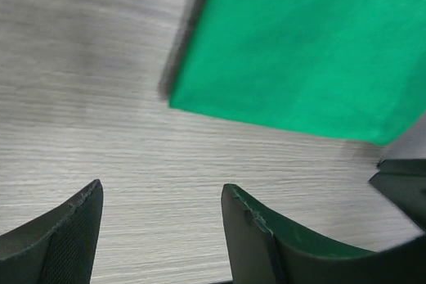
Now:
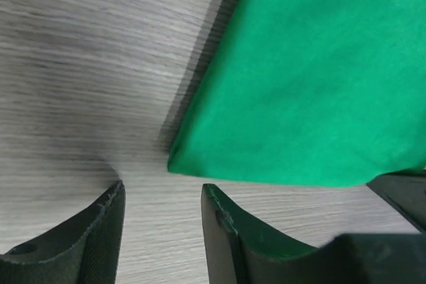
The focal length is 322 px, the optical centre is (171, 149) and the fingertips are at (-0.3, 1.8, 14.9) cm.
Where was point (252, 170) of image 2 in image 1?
[242, 110]
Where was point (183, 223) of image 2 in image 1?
[188, 161]
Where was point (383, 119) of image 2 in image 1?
[371, 72]
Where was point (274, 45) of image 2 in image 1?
out of view
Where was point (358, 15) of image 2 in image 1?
out of view
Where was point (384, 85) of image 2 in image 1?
[368, 38]
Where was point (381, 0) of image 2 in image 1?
out of view
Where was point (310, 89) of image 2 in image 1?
[289, 38]
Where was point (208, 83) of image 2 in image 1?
[199, 32]
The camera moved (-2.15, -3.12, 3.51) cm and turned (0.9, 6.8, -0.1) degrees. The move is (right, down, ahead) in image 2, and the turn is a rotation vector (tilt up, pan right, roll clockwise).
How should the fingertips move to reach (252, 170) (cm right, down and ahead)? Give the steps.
Match in image 1: (242, 110)
Lens distortion: small
Without the rotation = (242, 110) rotated by (-0.9, -6.8, 0.1) degrees = (203, 116)
Shift in y = 116 − 170 = -54 px
Pixels from centre = 116 − 149 = -33 px
Depth = (focal length × move down − pixels from centre × move ahead) ÷ shift = (322 × (-3.12) − (-33) × 3.51) ÷ (-54) = (-1004.64 − (-115.83)) ÷ (-54) = -888.81 ÷ (-54) = 16.5 cm
Right of the camera = (x − centre x) × depth ÷ focal length = (252 − 171) × 16.5 ÷ 322 = 4.2 cm
Down from the camera = (y − centre y) × depth ÷ focal length = (170 − 149) × 16.5 ÷ 322 = 1.1 cm
Offset = (right, down, depth) − fingertips = (4.2, 1.1, 16.5) − (-0.3, 1.8, 14.9) = (4.5, -0.7, 1.6) cm
Would the fingertips close on that exact spot? maybe
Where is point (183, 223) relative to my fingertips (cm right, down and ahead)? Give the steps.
Match in image 1: (188, 161)
Lens distortion: small
Without the rotation = (188, 161) rotated by (-0.9, -6.8, 0.1) degrees = (150, 166)
Shift in y = 166 − 223 = -57 px
Pixels from centre = 166 − 149 = 17 px
Depth = (focal length × move down − pixels from centre × move ahead) ÷ shift = (322 × (-3.12) − 17 × 3.51) ÷ (-57) = (-1004.64 − 59.67) ÷ (-57) = -1064.31 ÷ (-57) = 18.7 cm
Right of the camera = (x − centre x) × depth ÷ focal length = (183 − 171) × 18.7 ÷ 322 = 0.7 cm
Down from the camera = (y − centre y) × depth ÷ focal length = (223 − 149) × 18.7 ÷ 322 = 4.3 cm
Offset = (right, down, depth) − fingertips = (0.7, 4.3, 18.7) − (-0.3, 1.8, 14.9) = (1.0, 2.5, 3.8) cm
Would the fingertips close on that exact spot? no
